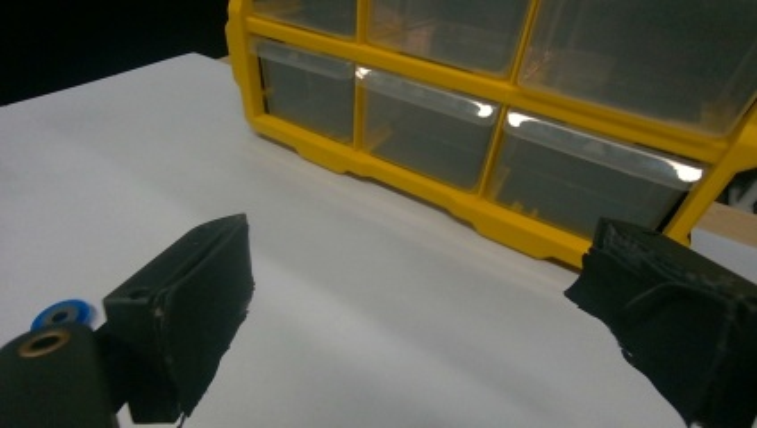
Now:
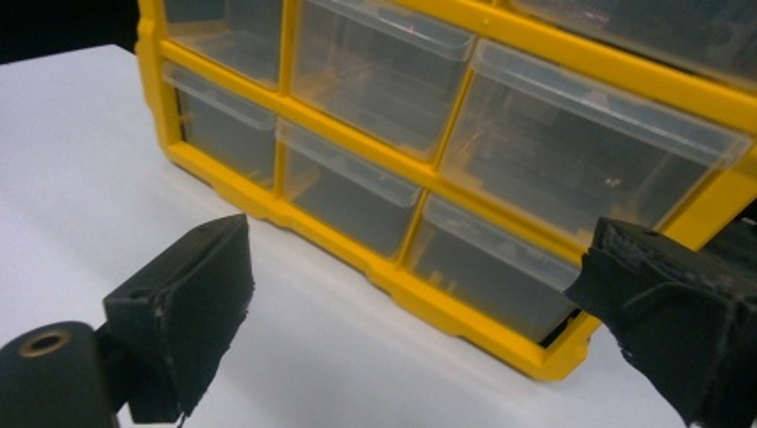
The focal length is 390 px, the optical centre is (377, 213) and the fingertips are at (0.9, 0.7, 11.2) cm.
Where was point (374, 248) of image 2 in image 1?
[454, 184]
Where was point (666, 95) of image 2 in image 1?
out of view
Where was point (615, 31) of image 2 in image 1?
out of view
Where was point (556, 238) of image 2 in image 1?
[645, 128]
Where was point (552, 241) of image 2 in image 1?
[642, 132]
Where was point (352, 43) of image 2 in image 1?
out of view
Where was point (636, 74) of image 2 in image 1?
out of view
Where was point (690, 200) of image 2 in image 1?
out of view
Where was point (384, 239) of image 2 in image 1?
[464, 171]
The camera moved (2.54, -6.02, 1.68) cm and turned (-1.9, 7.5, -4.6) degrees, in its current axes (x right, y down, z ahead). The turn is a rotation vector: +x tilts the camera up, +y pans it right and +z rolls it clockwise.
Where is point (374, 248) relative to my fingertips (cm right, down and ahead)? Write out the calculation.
In image 1: (454, 184)
Lens distortion: small
Corrected for the turn = (454, 184) rotated by (1.9, -7.5, 4.6) degrees = (405, 176)
Disparity in y = 176 - 248 = -72 px
Pixels from centre = 176 - 213 = -37 px
Depth = (focal length × move down - pixels from centre × move ahead) / disparity = (390 × (-6.02) - (-37) × 1.68) / (-72) = (-2347.8 - (-62.16)) / (-72) = -2285.64 / (-72) = 31.7 cm
Right of the camera = (x - centre x) × depth / focal length = (374 - 377) × 31.7 / 390 = -0.2 cm
Down from the camera = (y - centre y) × depth / focal length = (248 - 213) × 31.7 / 390 = 2.8 cm
Offset = (right, down, depth) - fingertips = (-0.2, 2.8, 31.7) - (0.9, 0.7, 11.2) = (-1.1, 2.1, 20.5) cm
Between the fingers? no
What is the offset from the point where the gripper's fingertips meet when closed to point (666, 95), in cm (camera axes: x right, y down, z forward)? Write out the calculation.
In image 1: out of view, so can't triangulate
Depth ≈ 16.2 cm
Right of the camera ≈ 12.2 cm
Down from the camera ≈ -5.0 cm
Offset = (right, down, depth) - fingertips = (12.2, -5.0, 16.2) - (0.9, 0.7, 11.2) = (11.3, -5.7, 5.0) cm
Between the fingers? no
